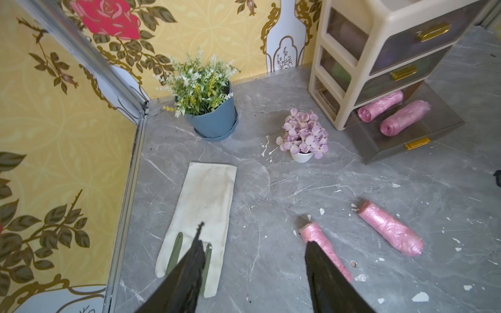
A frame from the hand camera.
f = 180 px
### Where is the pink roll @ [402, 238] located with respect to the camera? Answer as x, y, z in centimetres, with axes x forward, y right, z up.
30.4, 26.2, -14.2

